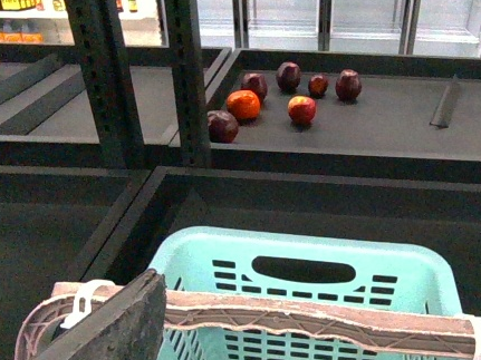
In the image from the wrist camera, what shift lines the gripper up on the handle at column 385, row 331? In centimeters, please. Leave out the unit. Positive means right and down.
[3.4, 11.4]

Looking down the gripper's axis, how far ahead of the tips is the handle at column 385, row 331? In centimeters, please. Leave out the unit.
8.9

